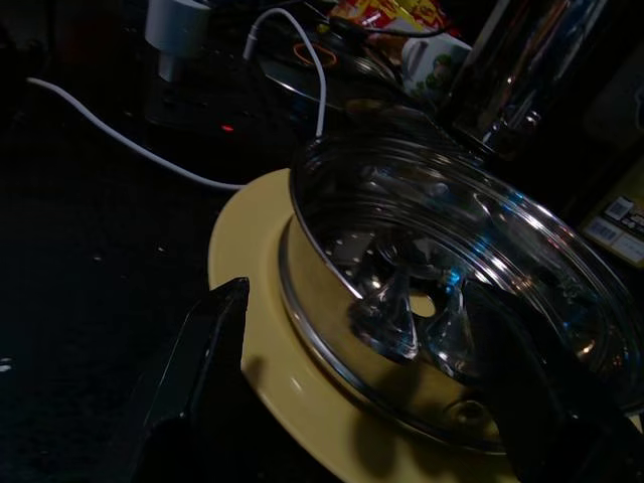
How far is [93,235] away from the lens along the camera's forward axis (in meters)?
0.170

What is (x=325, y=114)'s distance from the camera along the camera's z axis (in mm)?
319

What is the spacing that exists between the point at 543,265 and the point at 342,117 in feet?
0.621

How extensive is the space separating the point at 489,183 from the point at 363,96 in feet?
0.637

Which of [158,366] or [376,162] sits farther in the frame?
[376,162]

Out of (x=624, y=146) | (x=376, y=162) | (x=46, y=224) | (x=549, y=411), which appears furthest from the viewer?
(x=624, y=146)

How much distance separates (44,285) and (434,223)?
7.26 inches

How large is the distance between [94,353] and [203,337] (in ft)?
0.254

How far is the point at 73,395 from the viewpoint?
122mm

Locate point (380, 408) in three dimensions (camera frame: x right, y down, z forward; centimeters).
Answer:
(2.1, 5.9, 13.7)

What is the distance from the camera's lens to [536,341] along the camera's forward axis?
0.259 ft

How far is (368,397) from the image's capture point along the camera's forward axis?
0.137 m

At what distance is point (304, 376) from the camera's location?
0.459 ft

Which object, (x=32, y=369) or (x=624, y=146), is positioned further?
(x=624, y=146)

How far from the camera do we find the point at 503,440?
82mm

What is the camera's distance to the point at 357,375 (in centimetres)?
14.0

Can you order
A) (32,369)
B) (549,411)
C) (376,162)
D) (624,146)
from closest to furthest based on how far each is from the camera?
(549,411) < (32,369) < (376,162) < (624,146)

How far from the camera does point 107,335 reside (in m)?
0.139

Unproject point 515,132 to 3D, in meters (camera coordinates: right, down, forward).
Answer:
(0.155, -0.079, 0.319)

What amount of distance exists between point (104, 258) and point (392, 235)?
0.449ft

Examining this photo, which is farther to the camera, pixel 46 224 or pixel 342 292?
pixel 46 224

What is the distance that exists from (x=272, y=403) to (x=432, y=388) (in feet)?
0.164

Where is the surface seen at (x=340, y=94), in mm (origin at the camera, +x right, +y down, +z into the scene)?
(20, -123, 362)
